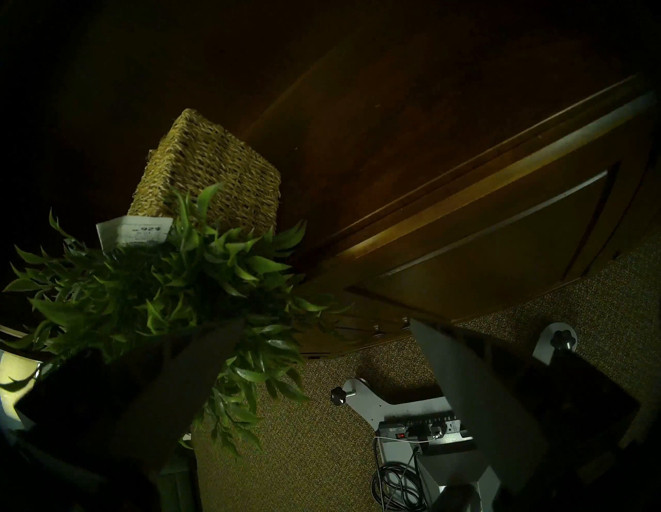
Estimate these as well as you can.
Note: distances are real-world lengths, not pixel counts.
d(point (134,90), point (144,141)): 9.7 cm
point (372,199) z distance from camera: 20.4 cm
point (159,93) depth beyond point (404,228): 13.0 cm
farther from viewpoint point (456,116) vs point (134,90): point (134,90)
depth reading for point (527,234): 23.9 cm
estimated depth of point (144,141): 38.8 cm
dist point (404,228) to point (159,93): 40.2 cm
